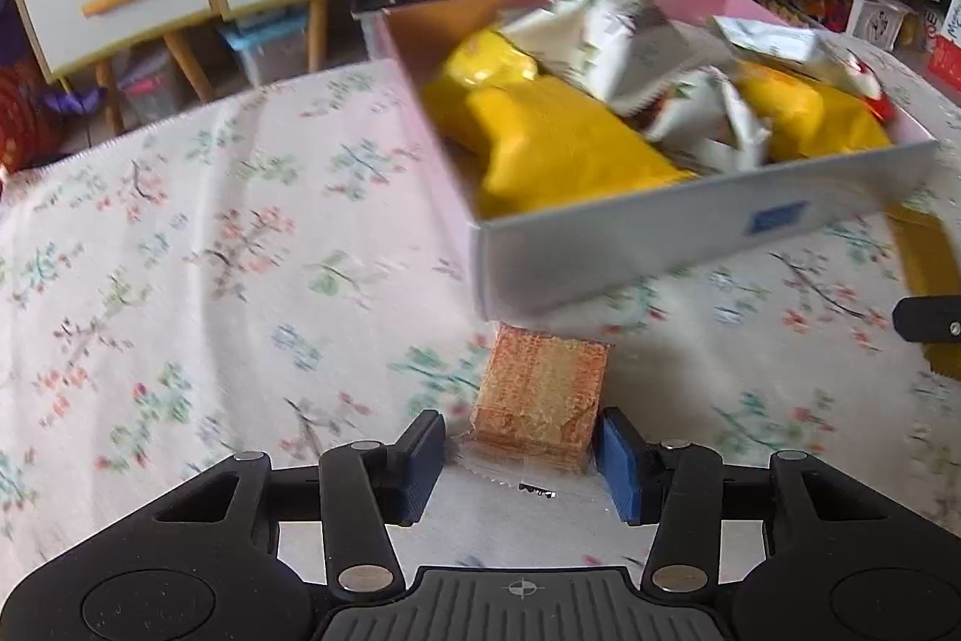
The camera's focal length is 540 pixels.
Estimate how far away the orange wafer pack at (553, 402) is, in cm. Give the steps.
Physical size ≈ 3.2 cm
Opposite edges: (479, 389), (597, 411)
Apparent size = √((597 − 479)² + (411 − 389)²) = 120 px
Distance = focal length × physical size ÷ apparent size = 540 × 3.2 ÷ 120 = 14.4 cm
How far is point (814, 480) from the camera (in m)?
0.084
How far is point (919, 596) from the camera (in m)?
0.046
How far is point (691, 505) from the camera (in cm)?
7.8
